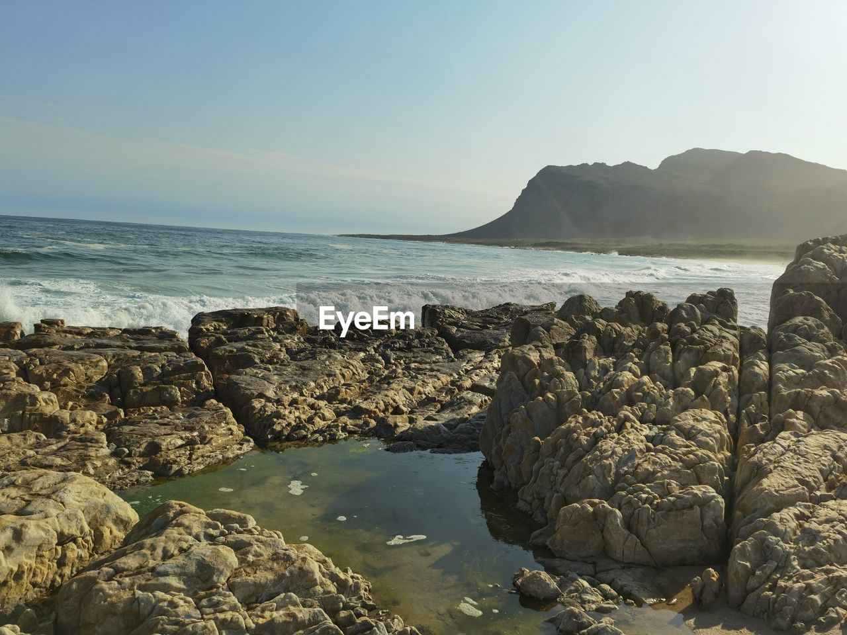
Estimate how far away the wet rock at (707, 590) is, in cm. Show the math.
Endpoints: (706, 568), (706, 607)
Physical size ~ 36.9 cm
Size in the image = 607 - 568 = 39 px
Focal length ~ 610 px
Depth = focal length * physical size / size in the image = 610 * 36.9 / 39 = 577.2 cm
